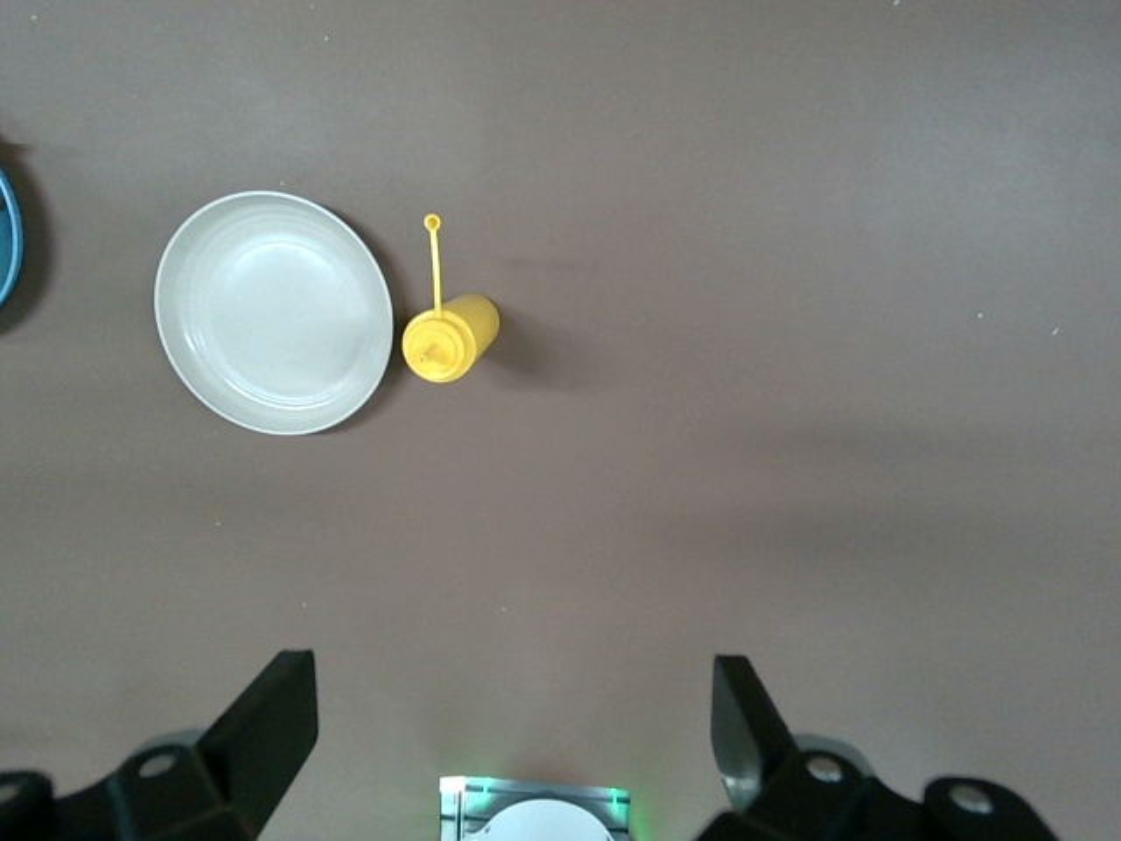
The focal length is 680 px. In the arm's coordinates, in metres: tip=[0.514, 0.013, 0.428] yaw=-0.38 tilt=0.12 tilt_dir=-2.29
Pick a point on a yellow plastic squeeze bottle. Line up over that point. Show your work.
Yellow plastic squeeze bottle: pixel (449, 333)
Spot straight below the gripper: (566, 379)
Offset right in the picture ≈ -0.068 m
Offset up in the picture ≈ 0.055 m
Picture right, in the arm's axes = (cos(yaw), sin(yaw)) = (cos(-0.38), sin(-0.38)) = (0.929, -0.371)
Picture up, in the arm's axes = (-sin(yaw), cos(yaw)) = (0.371, 0.929)
Move = offset right * picture right + offset up * picture up = -0.068 * (0.929, -0.371) + 0.055 * (0.371, 0.929) = (-0.043, 0.076) m
New position = tip + move = (0.514, 0.013) + (-0.043, 0.076) = (0.471, 0.089) m
Distance to move = sqrt((-0.043)^2 + 0.076^2) = 0.087 m
Already lined up (within 0.02 m)? 0.087 >= 0.02, so no
